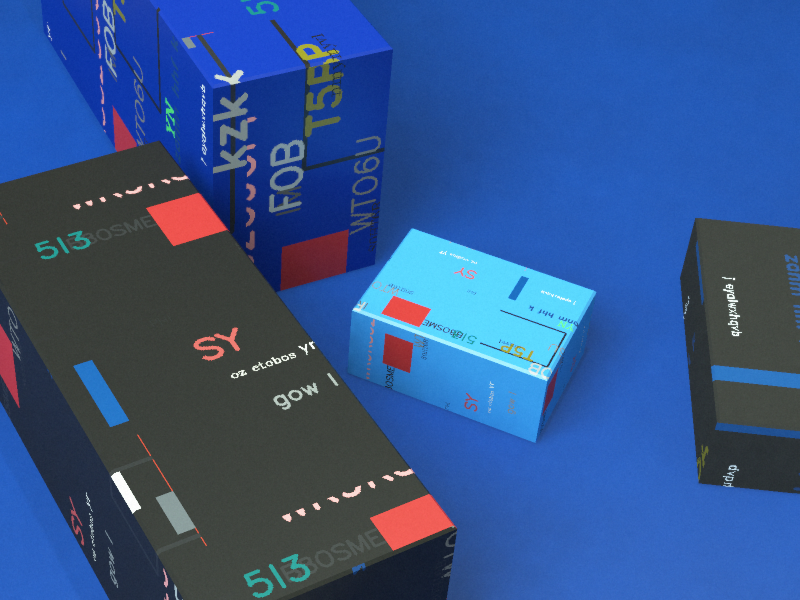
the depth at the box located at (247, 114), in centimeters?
47.9 cm
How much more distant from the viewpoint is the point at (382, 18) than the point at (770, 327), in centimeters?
17.1 cm
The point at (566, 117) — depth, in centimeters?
62.4 cm
